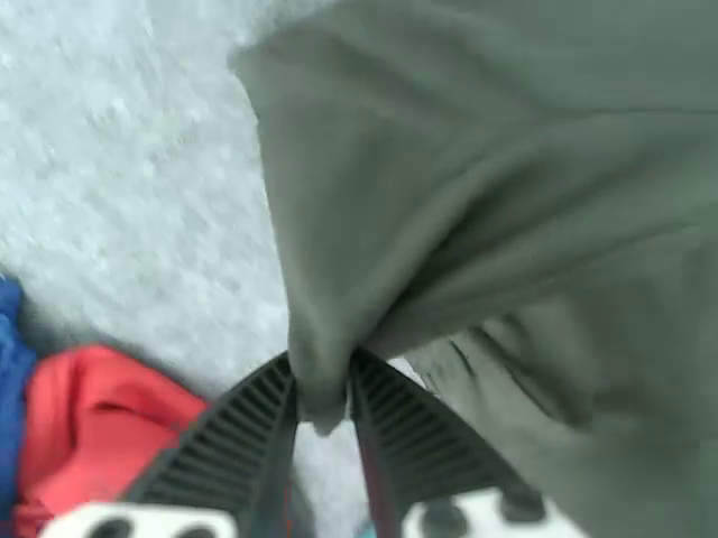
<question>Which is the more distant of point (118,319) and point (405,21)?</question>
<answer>Point (118,319), by depth.</answer>
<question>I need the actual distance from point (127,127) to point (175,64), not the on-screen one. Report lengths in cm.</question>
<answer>roughly 3.3 cm</answer>
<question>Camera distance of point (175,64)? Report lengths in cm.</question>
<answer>It's about 20.5 cm away.</answer>
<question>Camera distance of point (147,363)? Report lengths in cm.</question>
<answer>It's roughly 23.3 cm from the lens.</answer>
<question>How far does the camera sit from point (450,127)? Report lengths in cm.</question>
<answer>Close to 18.2 cm.</answer>
